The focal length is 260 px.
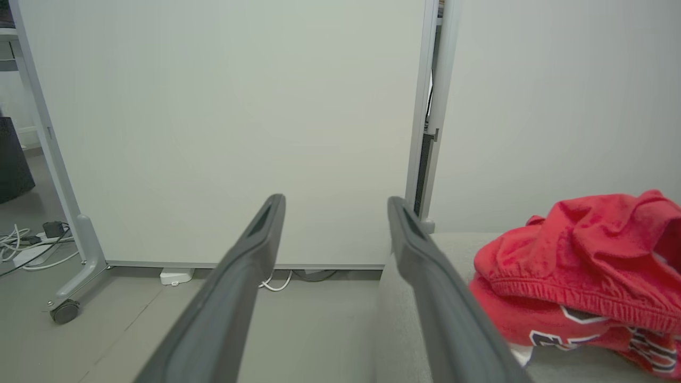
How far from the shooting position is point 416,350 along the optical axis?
0.299 m

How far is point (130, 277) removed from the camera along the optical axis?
0.877 metres

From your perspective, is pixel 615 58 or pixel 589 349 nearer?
pixel 589 349

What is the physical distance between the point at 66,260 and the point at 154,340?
66.3cm

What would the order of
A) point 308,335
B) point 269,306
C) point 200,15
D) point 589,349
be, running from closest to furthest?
point 589,349 → point 200,15 → point 308,335 → point 269,306

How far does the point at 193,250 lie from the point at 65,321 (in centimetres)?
38.3

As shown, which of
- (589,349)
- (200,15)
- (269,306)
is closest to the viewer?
(589,349)

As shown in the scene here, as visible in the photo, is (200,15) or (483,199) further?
(483,199)

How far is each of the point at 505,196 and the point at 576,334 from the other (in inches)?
24.04

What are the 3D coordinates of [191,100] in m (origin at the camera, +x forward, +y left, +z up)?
(0.648, 0.369, 0.224)

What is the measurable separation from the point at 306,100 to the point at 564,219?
56.2 centimetres

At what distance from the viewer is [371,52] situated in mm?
608

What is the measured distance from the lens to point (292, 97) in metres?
0.646

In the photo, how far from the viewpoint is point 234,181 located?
729 millimetres

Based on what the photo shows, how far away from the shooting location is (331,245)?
0.807 meters

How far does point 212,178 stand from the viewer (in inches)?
28.59

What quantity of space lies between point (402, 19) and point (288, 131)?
374 mm

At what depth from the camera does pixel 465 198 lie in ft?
2.448

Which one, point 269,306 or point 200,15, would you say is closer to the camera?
point 200,15

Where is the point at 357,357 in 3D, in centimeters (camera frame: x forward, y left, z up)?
(62.8, -4.8, -41.1)

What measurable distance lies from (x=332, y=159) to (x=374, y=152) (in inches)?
4.50

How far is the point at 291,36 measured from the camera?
59.6 centimetres

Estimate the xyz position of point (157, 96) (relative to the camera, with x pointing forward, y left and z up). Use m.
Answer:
(0.644, 0.454, 0.235)
